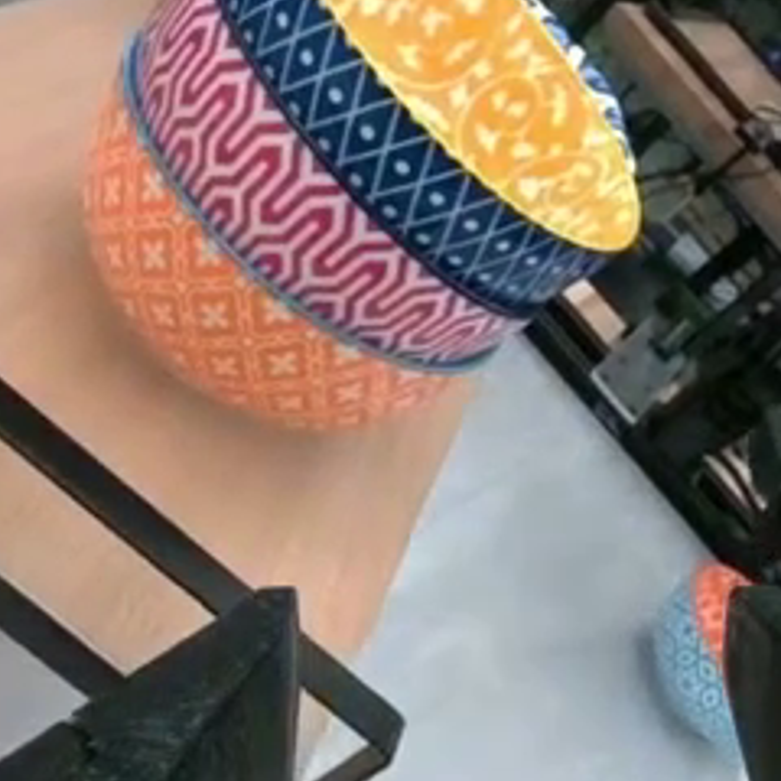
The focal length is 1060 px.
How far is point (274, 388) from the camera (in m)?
0.248
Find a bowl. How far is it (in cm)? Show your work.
Location: (274, 203)
Opposite edges: (149, 24), (441, 362)
Apparent size = sqrt((441 - 149)^2 + (362 - 24)^2) = 447 px
Actual size: about 9.8 cm
Distance from the camera = focal length * actual size / apparent size = 1060 * 9.8 / 447 = 23.2 cm
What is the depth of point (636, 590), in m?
0.702
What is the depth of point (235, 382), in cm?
24.9
